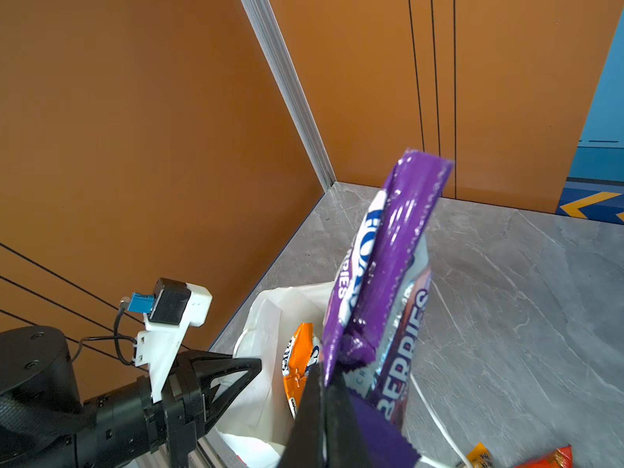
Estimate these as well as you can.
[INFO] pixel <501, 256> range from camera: 52.2cm
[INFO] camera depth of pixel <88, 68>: 43.7cm
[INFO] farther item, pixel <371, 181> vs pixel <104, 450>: pixel <371, 181>
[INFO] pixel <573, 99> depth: 40.2cm
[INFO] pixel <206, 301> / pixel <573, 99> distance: 60.7cm
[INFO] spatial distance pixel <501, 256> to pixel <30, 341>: 67.3cm
